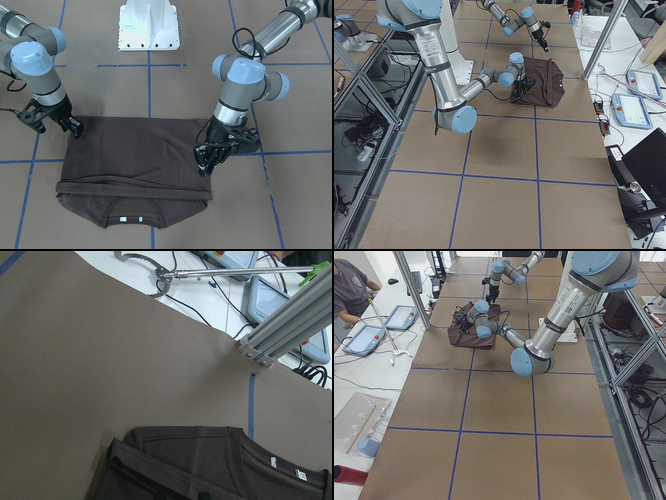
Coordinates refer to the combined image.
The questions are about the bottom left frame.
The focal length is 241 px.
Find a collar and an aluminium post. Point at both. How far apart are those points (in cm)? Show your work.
Collar: at (236, 453), depth ≈ 32.9 cm
Aluminium post: at (280, 329), depth ≈ 36.8 cm
Offset in the image plane ≈ 19.5 cm
Depth offset = 36.8 − 32.9 = 3.9 cm
Total distance = √(offset in the image plane² + depth offset²) = √(19.5² + 3.9²) = 19.9 cm
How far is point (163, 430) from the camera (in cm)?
29.9
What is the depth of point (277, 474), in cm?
34.2
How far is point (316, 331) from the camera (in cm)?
35.3
